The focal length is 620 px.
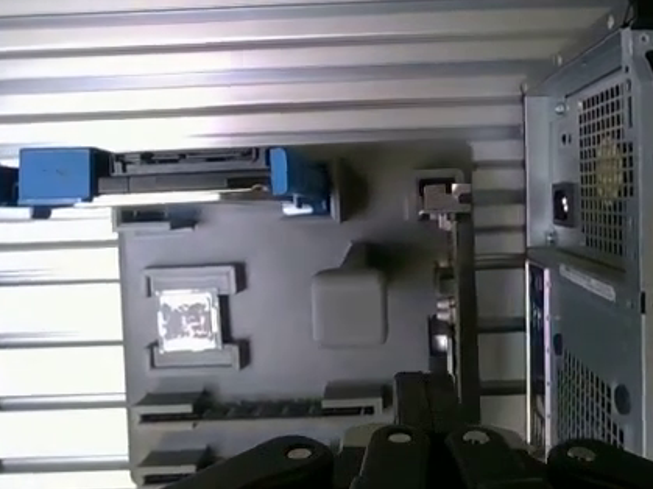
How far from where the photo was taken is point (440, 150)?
36.8 cm

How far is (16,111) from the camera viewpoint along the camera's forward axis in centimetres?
39.5

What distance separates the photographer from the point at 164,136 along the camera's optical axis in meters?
0.387

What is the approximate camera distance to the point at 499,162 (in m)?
0.368

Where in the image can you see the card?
[462,291]

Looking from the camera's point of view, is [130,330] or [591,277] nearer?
[591,277]

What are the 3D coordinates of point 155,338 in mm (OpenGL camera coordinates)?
(-103, -56, -387)

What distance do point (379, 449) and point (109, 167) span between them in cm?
16.4

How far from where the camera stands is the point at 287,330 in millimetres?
381

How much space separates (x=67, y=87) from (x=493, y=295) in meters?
0.294

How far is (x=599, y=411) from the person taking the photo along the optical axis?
0.250 m

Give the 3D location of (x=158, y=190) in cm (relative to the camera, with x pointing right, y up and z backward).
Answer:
(-6.2, 2.0, -23.3)

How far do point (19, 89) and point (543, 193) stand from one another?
0.330 meters

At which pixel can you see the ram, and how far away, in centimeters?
[264, 408], 38.0 centimeters

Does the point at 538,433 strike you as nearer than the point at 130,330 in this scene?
Yes

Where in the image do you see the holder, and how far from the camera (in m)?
(289, 231), 0.375 m

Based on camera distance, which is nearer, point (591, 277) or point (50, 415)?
point (591, 277)

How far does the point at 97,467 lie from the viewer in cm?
40.7

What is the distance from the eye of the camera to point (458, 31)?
36.4 centimetres

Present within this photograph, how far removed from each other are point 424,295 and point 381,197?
6.5 cm
